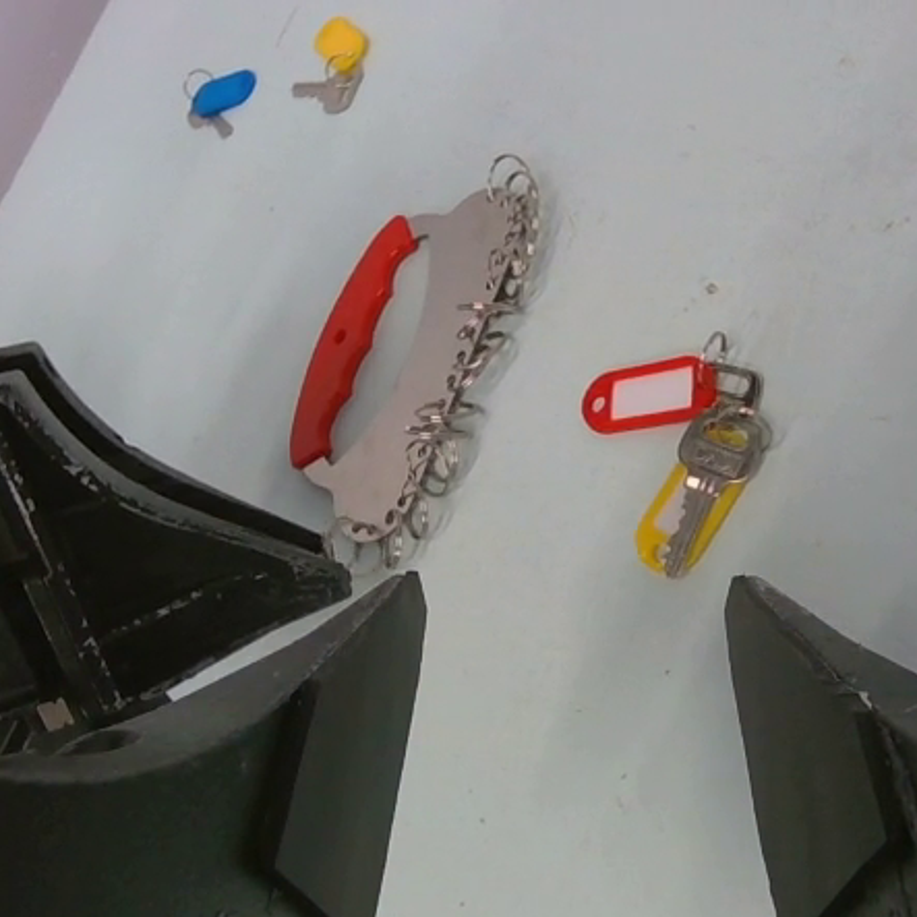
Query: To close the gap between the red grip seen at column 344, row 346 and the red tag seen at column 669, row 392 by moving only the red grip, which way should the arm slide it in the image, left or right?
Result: right
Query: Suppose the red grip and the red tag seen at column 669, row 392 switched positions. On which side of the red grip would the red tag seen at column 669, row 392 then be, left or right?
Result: left
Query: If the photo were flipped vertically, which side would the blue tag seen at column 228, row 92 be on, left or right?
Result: left
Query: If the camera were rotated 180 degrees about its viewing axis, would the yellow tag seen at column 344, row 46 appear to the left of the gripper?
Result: no
